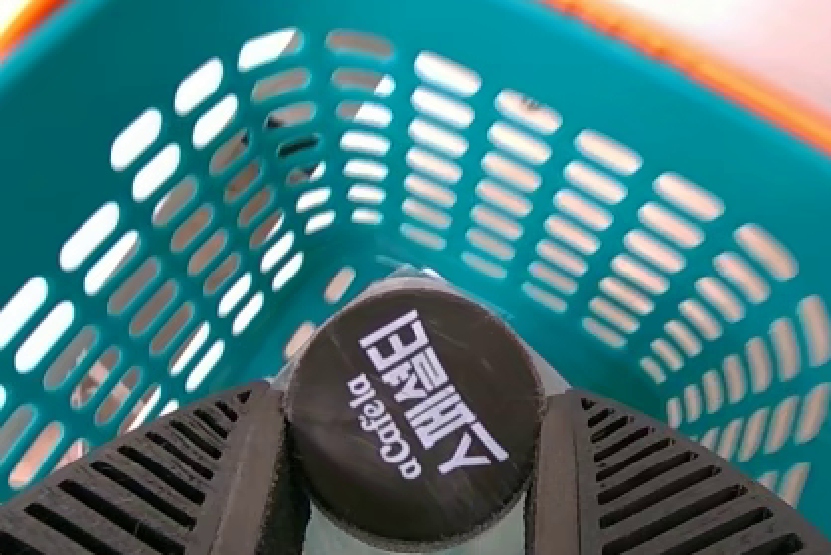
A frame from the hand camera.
Does the black cap at (414, 390) stay within the width that fits between gripper fingers opened to 8 cm? True or false? True.
Compared to the teal basket at (285, 110), is the black cap at (414, 390) more to the left or to the right in this photo? Right.
To drag the black cap at (414, 390) across to the teal basket at (285, 110), does it go up or down in the image? Up.
Relative to the camera, is the black cap at (414, 390) closer or farther than the teal basket at (285, 110)? Closer.
